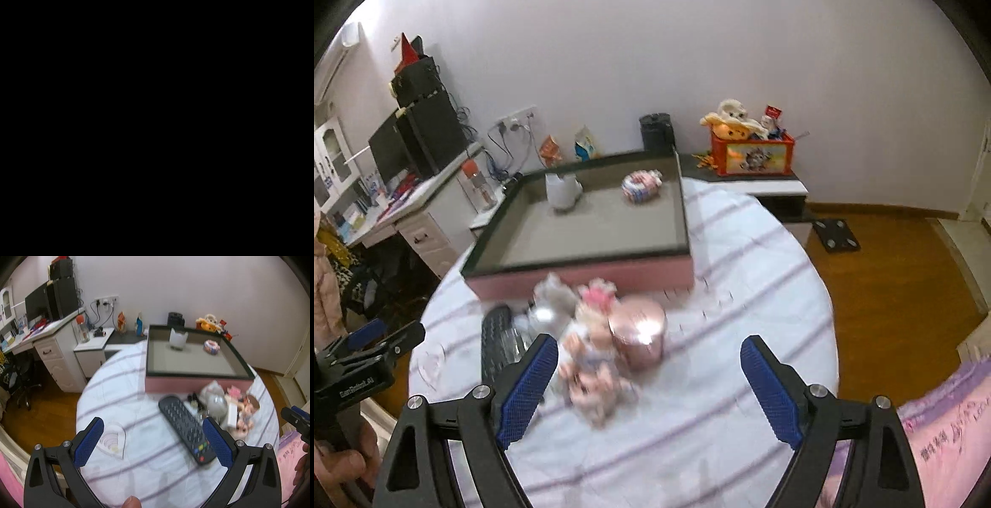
[request] Which of the white cup at pixel x=177, y=339 and the flat heart-shaped card at pixel x=113, y=441 is the camera farther from? Tell me briefly.
[reply] The white cup, I'd say.
[request] Checking: how far is pixel x=229, y=445 from my camera right now in cm? Answer in a sentence.
[reply] It's 6.1 cm away.
[request] What's the distance between pixel x=229, y=445 and pixel x=167, y=338 in cm? Answer in a sentence.
[reply] The distance is about 38.7 cm.
[request] Figure out the depth difference between pixel x=130, y=348 and the closer black remote control at pixel x=187, y=428
In cm, please. Tell me briefly.
[reply] by 18.0 cm
[request] Give the depth of pixel x=253, y=360 relative to the camera. In cm, please. Tell me briefly.
[reply] Close to 133.9 cm.
[request] From where this photo was taken, how far away is the white box at pixel x=232, y=414 in cm? Tell me briefly.
[reply] Close to 18.7 cm.
